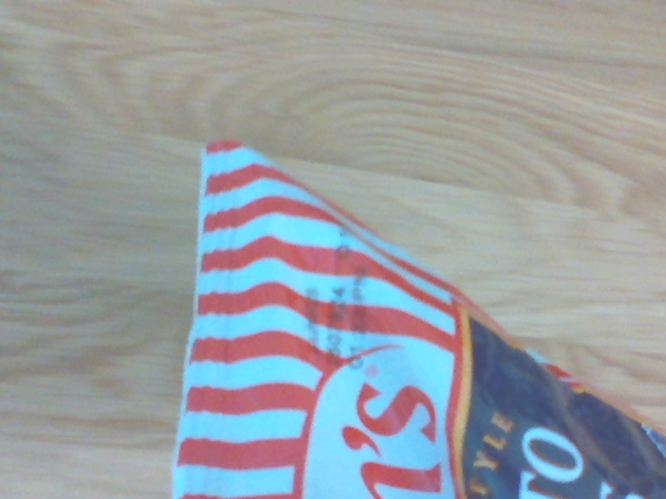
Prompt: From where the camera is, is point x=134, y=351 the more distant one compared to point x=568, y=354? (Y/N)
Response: N

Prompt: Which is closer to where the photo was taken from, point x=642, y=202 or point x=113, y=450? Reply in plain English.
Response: Point x=113, y=450 is closer to the camera.

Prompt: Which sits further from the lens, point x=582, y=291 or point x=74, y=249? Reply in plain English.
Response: It's point x=582, y=291.

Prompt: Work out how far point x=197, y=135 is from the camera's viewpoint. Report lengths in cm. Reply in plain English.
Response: It's roughly 34.2 centimeters from the lens.

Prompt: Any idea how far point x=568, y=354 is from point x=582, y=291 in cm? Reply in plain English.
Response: ~2.4 centimeters

